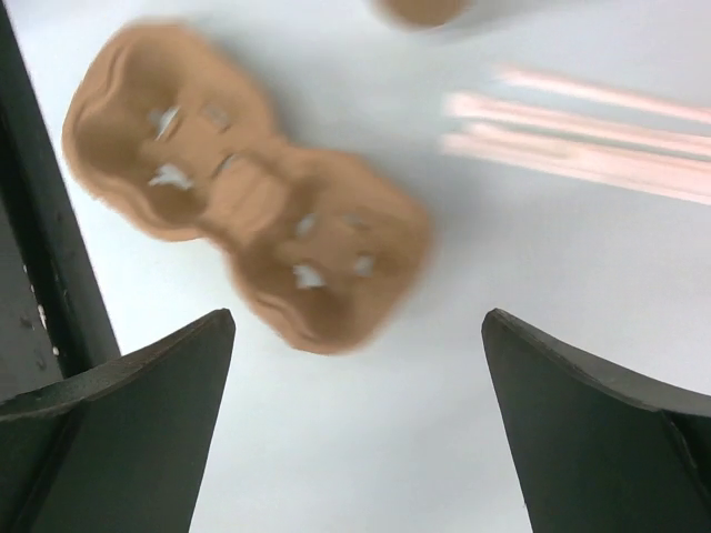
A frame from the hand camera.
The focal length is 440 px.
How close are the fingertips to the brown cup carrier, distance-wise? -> 0.126m
